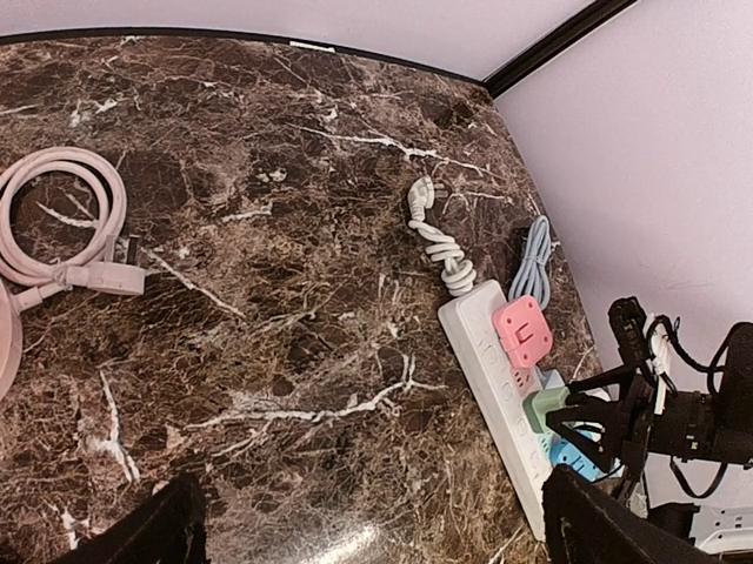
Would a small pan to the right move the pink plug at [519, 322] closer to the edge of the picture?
No

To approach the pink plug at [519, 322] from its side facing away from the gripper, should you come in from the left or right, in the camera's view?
Right

